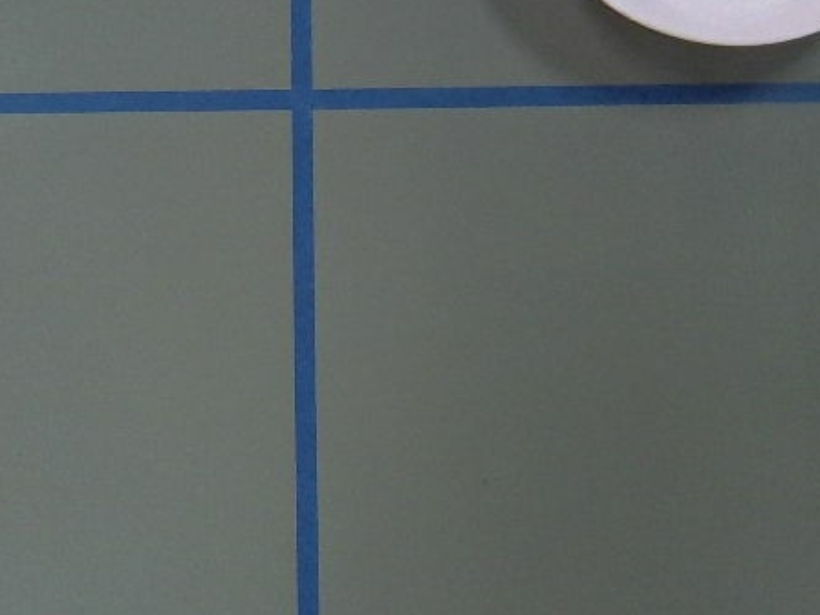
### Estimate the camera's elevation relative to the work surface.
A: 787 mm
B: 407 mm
B: 407 mm

